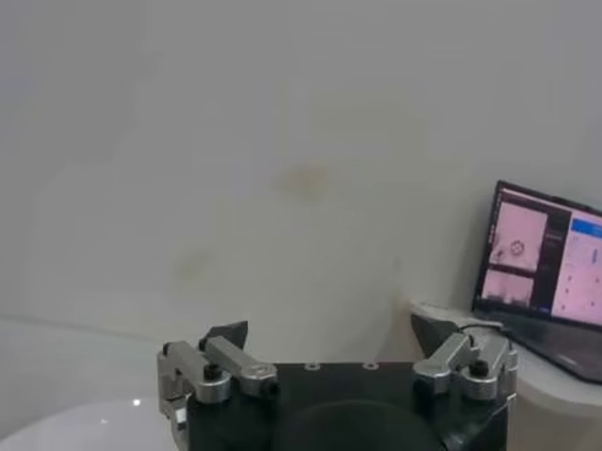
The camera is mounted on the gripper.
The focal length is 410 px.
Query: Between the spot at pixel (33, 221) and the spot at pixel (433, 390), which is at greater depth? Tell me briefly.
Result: the spot at pixel (33, 221)
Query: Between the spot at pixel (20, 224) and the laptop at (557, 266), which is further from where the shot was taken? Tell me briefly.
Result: I'd go with the laptop at (557, 266).
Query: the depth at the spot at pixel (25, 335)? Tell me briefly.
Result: I'd estimate 59.2 centimetres.
